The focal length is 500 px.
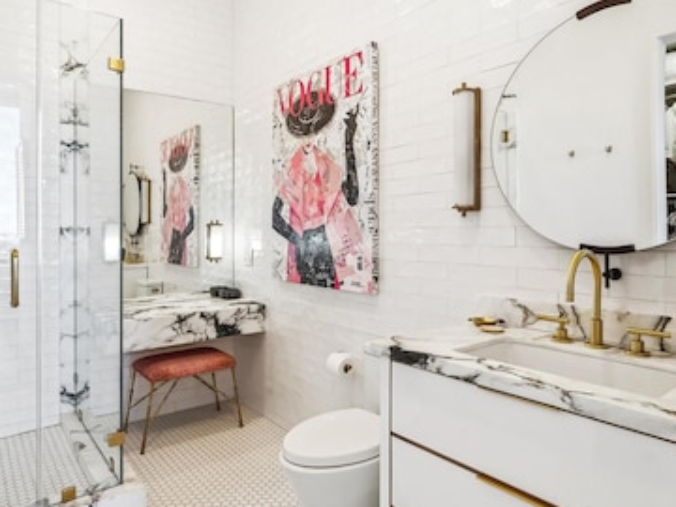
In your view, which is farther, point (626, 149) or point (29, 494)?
point (29, 494)

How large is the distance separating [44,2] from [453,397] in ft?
9.46

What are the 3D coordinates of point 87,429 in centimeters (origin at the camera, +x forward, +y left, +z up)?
(253, 131, -90)

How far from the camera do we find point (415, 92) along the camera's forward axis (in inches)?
88.5

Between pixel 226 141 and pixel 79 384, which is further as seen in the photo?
pixel 226 141

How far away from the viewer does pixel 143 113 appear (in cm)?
314

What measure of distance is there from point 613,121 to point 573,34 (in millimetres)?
326

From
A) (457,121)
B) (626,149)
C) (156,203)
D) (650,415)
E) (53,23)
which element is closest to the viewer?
(650,415)

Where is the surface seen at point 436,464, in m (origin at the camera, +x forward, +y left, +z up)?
(1.42, -0.26, -0.58)

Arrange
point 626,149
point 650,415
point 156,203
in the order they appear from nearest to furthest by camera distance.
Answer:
point 650,415, point 626,149, point 156,203

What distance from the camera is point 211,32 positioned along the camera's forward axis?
3423mm

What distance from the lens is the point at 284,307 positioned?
10.2 ft

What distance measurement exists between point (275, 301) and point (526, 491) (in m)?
2.14

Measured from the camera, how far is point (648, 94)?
1552 millimetres

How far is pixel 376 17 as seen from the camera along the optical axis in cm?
244

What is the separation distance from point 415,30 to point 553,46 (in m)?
0.68

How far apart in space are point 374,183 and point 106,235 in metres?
1.48

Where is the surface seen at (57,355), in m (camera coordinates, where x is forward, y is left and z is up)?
(2.80, 1.62, -0.58)

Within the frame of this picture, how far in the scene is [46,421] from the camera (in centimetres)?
273

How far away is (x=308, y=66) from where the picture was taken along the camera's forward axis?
2.86m

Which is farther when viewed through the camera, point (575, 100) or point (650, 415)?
point (575, 100)

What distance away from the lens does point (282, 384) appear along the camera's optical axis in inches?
124

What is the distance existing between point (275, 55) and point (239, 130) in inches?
23.6
